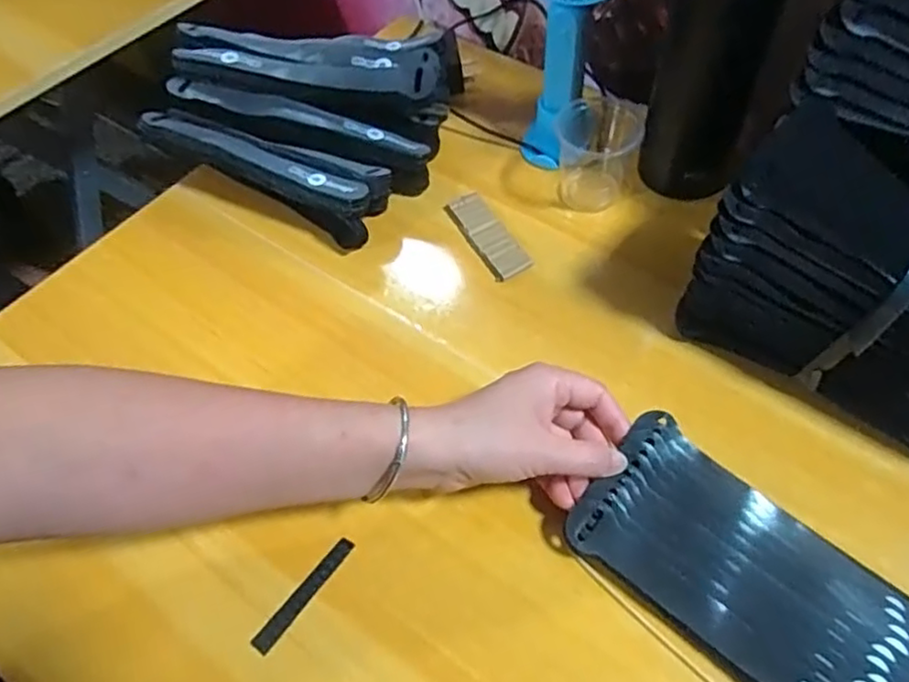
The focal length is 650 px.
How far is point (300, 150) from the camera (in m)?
0.466
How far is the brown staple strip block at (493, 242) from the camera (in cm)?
48.8
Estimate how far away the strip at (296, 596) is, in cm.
36.1
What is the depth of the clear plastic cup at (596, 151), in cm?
50.1
